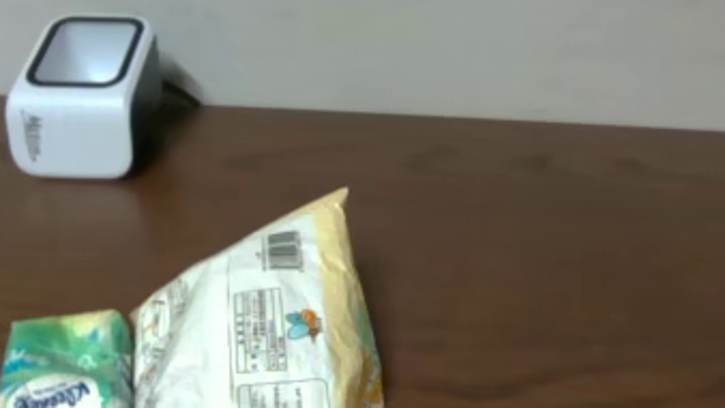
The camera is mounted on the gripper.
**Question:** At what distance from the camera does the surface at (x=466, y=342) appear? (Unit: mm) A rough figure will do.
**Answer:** 358 mm

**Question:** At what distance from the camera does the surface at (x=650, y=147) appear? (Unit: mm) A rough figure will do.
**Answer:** 558 mm

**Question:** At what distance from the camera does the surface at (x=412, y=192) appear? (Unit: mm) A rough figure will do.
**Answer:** 491 mm

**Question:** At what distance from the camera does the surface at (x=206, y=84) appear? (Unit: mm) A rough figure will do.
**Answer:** 613 mm

